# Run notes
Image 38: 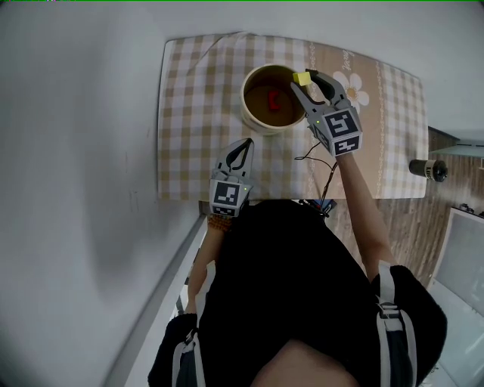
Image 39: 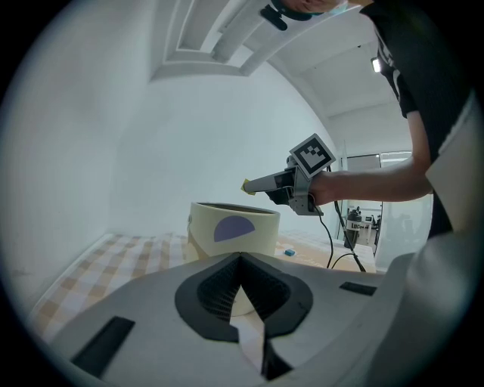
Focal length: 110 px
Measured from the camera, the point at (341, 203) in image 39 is 2.018 meters away.
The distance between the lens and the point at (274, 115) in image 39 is 0.779 meters.
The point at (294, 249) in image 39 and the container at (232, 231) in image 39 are 0.484 meters apart.
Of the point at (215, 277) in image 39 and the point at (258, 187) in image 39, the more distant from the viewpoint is the point at (258, 187) in image 39.
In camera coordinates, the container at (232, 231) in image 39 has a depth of 0.143 meters.
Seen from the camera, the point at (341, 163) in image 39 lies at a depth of 2.063 meters.
